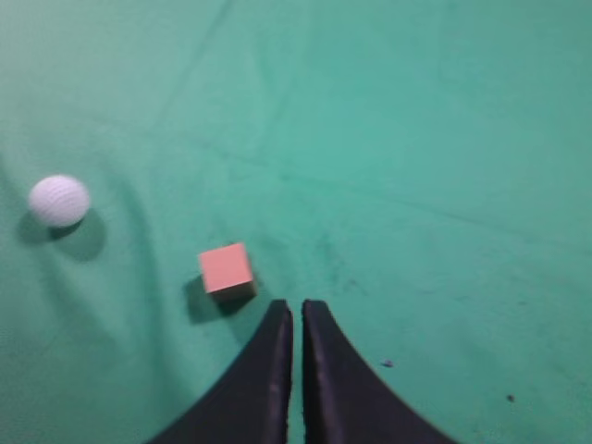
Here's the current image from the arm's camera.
From the viewpoint of this photo, the ball at (60, 200) is 33.5cm away.
The spot at (236, 113) and the ball at (60, 200) sit about 16.9cm from each other.
The distance from the camera to the cube block at (227, 268) is 31.1cm.
